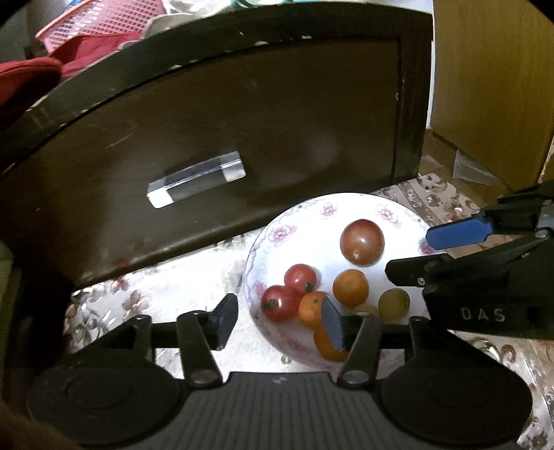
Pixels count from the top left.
**Question:** How much more distant than pixel 163,92 is pixel 371,109?
(A) 6.2 cm
(B) 4.2 cm
**Answer:** A

**Question:** Find the distance between pixel 485,212 and the camera.
(A) 12.7 cm
(B) 22.3 cm
**Answer:** A

**Question:** how far is it pixel 106,208 to pixel 485,212
(A) 21.5 cm
(B) 14.6 cm
(C) 46.9 cm
(D) 31.8 cm
**Answer:** D

**Question:** What is the distance between the camera and pixel 106,208?
(A) 80.2 cm
(B) 21.4 cm
(C) 33.2 cm
(D) 51.6 cm
**Answer:** B

**Question:** Tell me the distance from the viewpoint to pixel 275,282.
(A) 23.3 cm
(B) 16.3 cm
(C) 33.3 cm
**Answer:** A

**Question:** What's the length of the vector from pixel 153,232 to pixel 275,282?
(A) 28.4 cm
(B) 10.0 cm
(C) 20.0 cm
(D) 14.1 cm
**Answer:** D

**Question:** Give the depth of pixel 153,232 relative to the camera.
(A) 25.4 cm
(B) 17.6 cm
**Answer:** A

